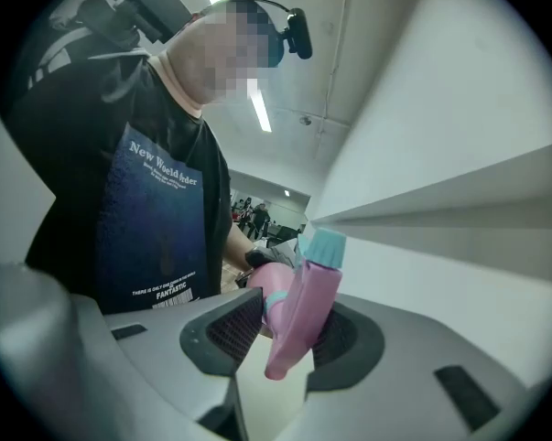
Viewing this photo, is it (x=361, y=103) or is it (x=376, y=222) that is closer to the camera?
(x=376, y=222)

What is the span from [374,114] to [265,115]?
6.503 ft

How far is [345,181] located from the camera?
1126 mm

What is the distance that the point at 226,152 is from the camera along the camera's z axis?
395.9 cm

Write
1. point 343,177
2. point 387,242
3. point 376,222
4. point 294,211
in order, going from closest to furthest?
point 387,242
point 376,222
point 343,177
point 294,211

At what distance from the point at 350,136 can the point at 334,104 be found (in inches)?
28.46

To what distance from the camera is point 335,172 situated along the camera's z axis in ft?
5.959

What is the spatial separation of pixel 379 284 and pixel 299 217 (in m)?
4.013

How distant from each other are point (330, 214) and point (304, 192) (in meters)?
2.319

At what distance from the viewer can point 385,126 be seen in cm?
53.6

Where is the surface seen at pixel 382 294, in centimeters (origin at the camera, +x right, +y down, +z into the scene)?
(46.4, 32.3, 46.8)

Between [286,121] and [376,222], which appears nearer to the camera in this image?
[376,222]

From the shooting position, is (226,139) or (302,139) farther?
(226,139)

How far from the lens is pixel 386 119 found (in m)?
0.531

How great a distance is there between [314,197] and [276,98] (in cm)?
237.7

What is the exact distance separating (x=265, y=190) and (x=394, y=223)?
4328mm

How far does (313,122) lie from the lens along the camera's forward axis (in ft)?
7.793

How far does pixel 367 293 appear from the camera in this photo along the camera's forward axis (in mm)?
570

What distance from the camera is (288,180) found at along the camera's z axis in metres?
3.589

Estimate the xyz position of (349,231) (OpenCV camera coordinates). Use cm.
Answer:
(63.9, 9.1, 111.2)

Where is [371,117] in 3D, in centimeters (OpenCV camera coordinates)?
(73.2, -79.9, 78.5)

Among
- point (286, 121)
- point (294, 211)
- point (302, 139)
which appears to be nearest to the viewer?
point (286, 121)

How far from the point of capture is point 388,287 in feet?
1.467
